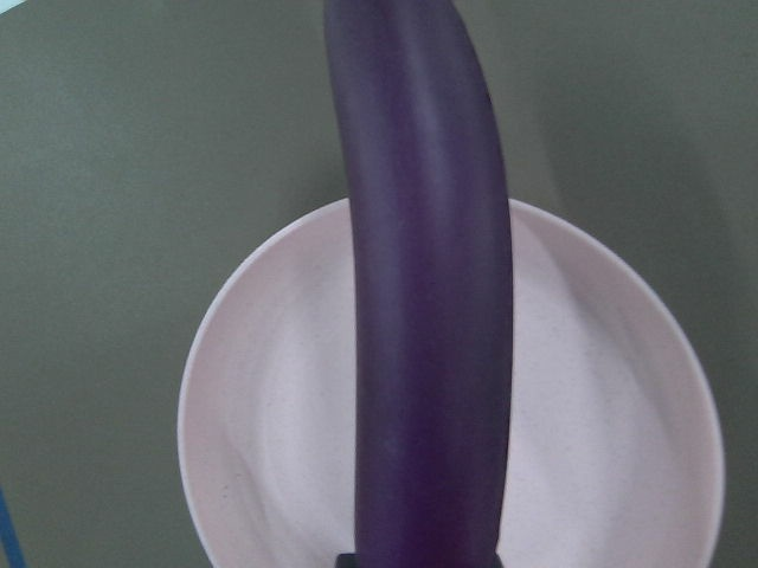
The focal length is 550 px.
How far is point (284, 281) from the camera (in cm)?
22.0
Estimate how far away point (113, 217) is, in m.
0.26
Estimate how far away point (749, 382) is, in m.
0.21
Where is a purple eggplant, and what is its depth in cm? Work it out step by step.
Location: (430, 218)
Edge pixels: (356, 287), (512, 277)
Apparent size = sqrt((512 - 356)^2 + (287 - 277)^2) = 156 px
True size: about 2.9 cm
Depth = focal length * true size / apparent size = 550 * 2.9 / 156 = 10.2 cm
